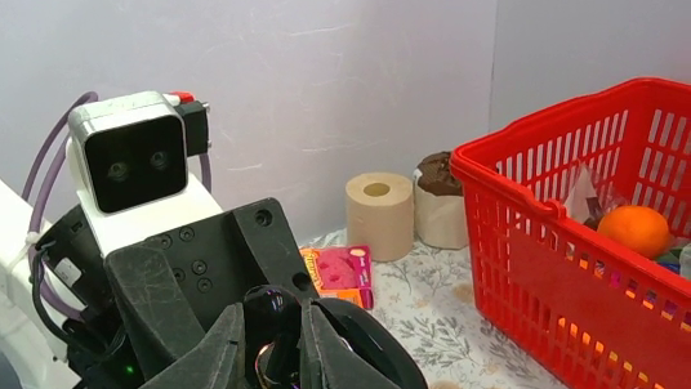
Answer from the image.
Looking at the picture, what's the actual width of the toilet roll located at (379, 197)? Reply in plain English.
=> Side to side, the width of the toilet roll located at (379, 197) is about 10.0 cm.
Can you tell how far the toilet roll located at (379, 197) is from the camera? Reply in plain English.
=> The z-distance from the camera to the toilet roll located at (379, 197) is 76.9 cm.
